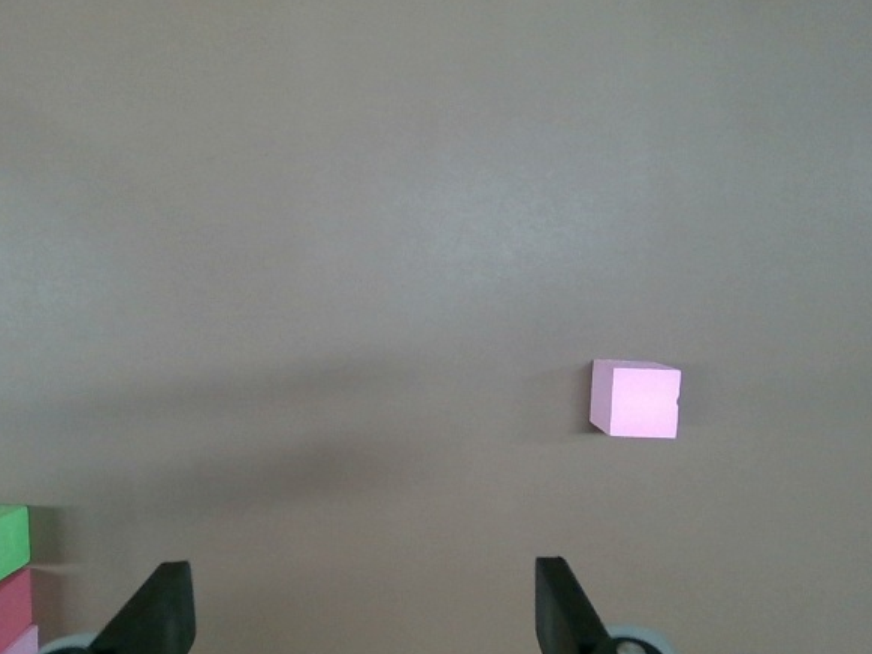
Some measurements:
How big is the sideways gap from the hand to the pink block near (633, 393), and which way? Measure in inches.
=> With respect to the gripper tips, the lateral displacement of the pink block near (633, 393) is 8.4 inches to the right.
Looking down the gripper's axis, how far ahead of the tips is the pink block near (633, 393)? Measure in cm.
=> Projected onto the approach axis, the distance from the fingertips to the pink block near (633, 393) comes to 34.1 centimeters.
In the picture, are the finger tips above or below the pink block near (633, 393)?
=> The finger tips appear below the pink block near (633, 393) in the picture.
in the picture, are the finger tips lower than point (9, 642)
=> No.
